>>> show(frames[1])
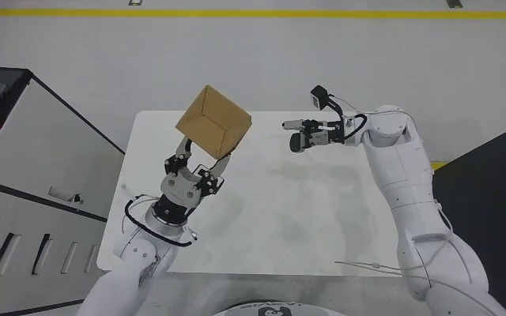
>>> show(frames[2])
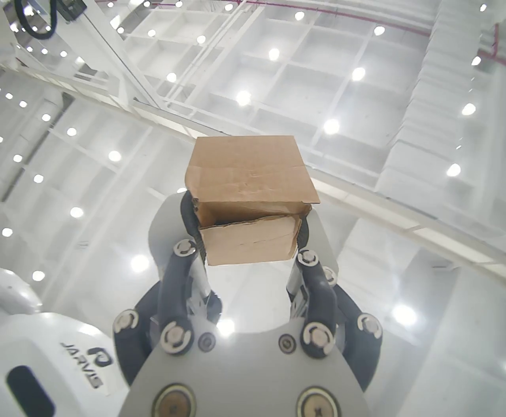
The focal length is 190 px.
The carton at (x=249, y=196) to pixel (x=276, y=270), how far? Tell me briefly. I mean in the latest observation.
Somewhere around 6.26 meters.
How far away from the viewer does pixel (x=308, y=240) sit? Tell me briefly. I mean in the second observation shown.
It's about 0.10 meters away.
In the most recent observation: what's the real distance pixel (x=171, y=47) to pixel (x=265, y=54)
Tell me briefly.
roughly 3.54 meters
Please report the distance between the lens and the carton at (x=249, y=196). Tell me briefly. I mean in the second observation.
Roughly 0.11 meters.
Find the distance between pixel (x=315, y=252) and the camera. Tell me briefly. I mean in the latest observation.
Depth: 0.09 meters.
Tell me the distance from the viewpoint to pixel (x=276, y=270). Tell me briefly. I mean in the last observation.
That's 6.00 meters.
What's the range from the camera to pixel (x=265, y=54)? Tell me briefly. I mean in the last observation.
I'd say 6.46 meters.
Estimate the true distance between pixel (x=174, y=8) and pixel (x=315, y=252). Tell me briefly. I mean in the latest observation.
Somewhere around 10.18 meters.
